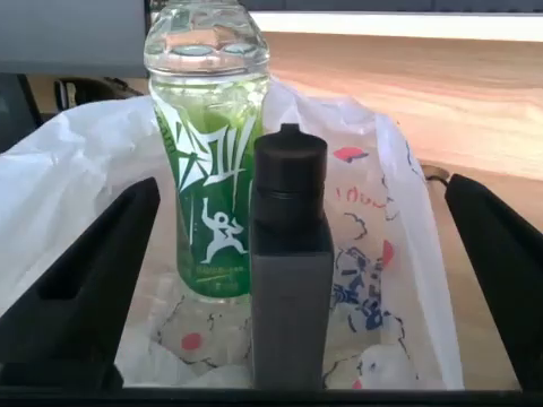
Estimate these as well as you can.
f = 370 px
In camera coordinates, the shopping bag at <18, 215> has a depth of 18 cm.
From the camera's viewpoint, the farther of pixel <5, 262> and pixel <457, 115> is pixel <457, 115>.
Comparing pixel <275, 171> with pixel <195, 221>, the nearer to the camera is pixel <275, 171>.
